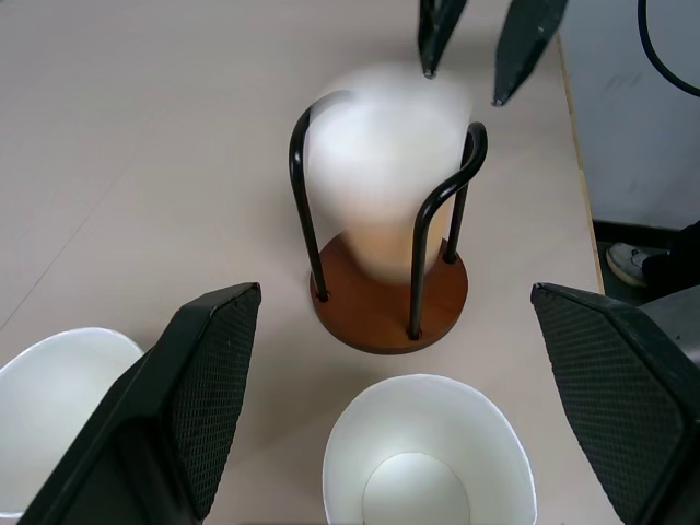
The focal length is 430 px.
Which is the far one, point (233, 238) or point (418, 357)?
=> point (233, 238)
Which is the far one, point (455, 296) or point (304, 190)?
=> point (455, 296)
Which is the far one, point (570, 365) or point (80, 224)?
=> point (80, 224)
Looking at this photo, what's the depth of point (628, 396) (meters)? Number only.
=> 0.069
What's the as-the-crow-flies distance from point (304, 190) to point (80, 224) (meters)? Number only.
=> 0.251
